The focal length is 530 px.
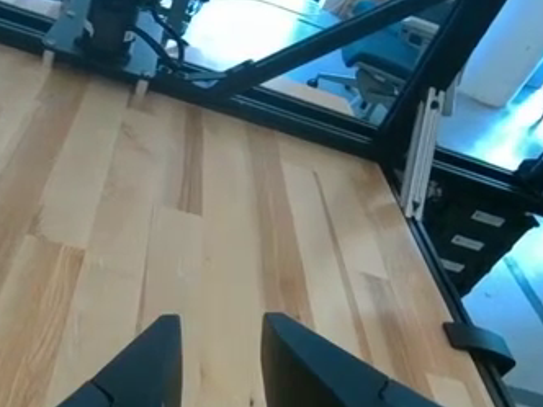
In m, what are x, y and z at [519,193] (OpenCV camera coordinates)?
(0.312, -0.010, 0.745)

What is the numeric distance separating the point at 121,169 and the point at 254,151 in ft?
0.565

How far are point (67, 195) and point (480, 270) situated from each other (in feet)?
1.982

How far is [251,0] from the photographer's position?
12.205 ft

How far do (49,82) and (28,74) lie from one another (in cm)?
2.3

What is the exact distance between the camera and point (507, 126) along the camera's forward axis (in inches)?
158.26

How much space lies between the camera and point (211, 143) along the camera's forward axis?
0.567 meters

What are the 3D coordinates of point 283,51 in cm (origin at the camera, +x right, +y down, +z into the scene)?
(1.0, -16.8, 61.4)

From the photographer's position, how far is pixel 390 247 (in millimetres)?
543

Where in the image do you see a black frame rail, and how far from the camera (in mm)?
(208, 80), 632 mm

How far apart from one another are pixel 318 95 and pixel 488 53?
12.353ft

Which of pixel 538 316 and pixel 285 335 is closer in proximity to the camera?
pixel 285 335

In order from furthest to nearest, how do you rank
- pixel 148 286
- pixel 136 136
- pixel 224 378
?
1. pixel 136 136
2. pixel 148 286
3. pixel 224 378

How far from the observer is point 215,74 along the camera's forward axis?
645 millimetres

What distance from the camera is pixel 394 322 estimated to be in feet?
1.467

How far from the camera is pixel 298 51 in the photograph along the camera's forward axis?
0.609m

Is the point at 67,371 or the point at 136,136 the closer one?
the point at 67,371

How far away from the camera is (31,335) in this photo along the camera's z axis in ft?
0.940
